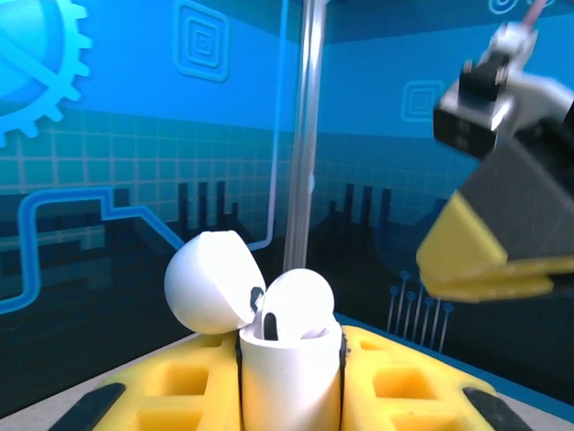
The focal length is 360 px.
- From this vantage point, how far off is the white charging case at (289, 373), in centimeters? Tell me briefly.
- The camera sees the white charging case at (289, 373) at a depth of 6.5cm.
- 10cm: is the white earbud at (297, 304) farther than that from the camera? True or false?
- false
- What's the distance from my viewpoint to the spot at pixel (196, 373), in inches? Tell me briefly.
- The distance from the camera to the spot at pixel (196, 373) is 2.7in.
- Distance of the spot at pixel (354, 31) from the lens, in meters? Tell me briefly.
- The range from the camera to the spot at pixel (354, 31) is 0.743m.
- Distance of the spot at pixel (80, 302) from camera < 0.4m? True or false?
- false
